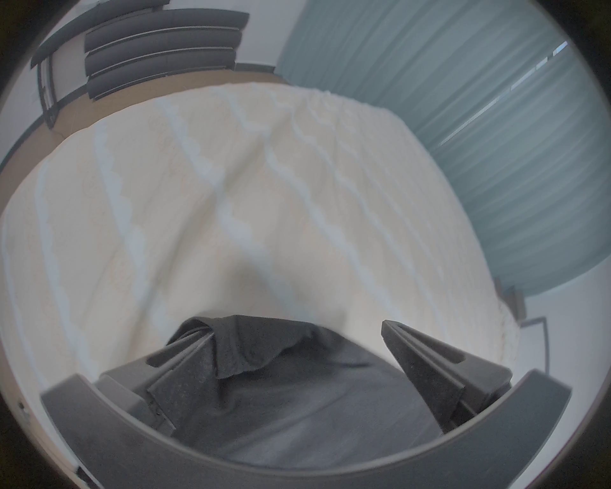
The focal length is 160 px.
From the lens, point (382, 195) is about 25 centimeters away.
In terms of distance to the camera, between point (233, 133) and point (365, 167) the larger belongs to point (365, 167).
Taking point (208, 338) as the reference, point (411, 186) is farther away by 27 centimeters.
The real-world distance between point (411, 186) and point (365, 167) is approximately 17 centimeters.
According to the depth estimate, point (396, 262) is 20 centimeters from the camera.
